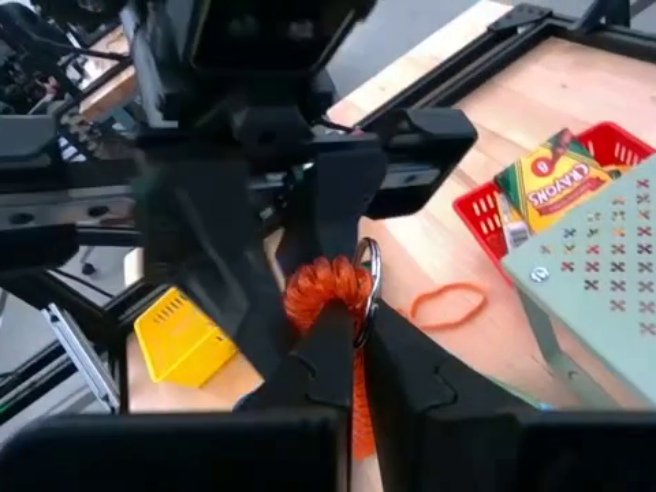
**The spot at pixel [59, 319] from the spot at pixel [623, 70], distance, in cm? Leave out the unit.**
72.8

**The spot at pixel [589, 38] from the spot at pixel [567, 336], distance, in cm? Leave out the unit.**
39.8

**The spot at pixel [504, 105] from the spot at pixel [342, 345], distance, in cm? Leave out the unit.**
55.6

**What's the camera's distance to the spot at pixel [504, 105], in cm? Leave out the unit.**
55.3

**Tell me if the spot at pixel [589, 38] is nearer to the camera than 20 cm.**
no

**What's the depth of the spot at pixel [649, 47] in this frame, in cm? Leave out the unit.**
48.1

